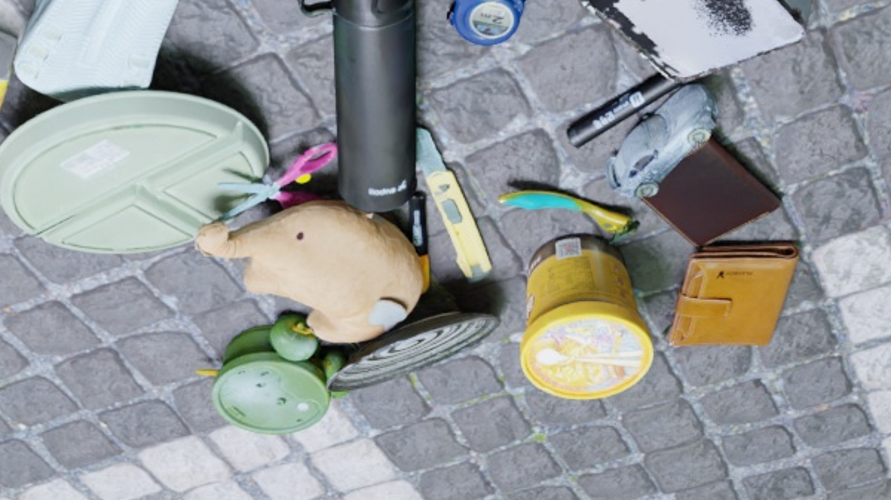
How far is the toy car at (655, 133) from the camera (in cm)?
115.2
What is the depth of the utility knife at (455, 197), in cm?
123.2
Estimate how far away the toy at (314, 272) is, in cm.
121.0
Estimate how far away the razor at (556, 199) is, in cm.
122.6
